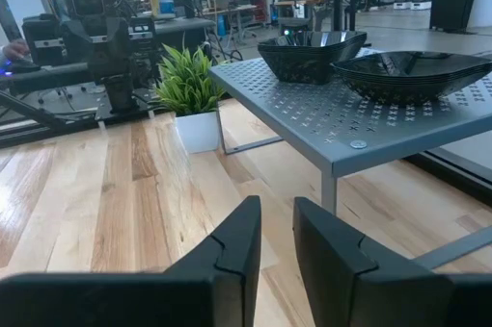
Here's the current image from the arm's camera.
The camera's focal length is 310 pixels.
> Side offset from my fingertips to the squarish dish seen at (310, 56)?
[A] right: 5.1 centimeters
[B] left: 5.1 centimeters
A
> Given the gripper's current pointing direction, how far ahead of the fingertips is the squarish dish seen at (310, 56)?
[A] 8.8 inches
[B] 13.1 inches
A
